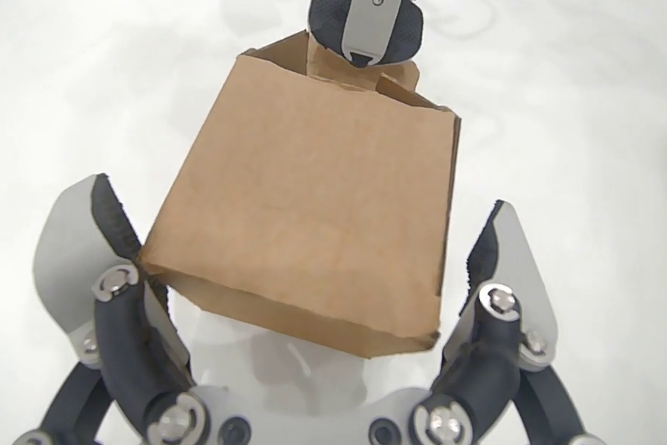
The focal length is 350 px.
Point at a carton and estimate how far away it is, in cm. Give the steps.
Position in the image: (305, 205)
Opposite edges: (189, 151), (448, 228)
Apparent span = √((448 − 189)² + (228 − 151)²) = 270 px
Physical span ≈ 8.2 cm
Depth = focal length × physical span / apparent span = 350 × 8.2 / 270 = 10.6 cm
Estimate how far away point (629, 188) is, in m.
0.214
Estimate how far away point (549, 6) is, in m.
0.293
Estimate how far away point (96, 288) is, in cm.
7.6
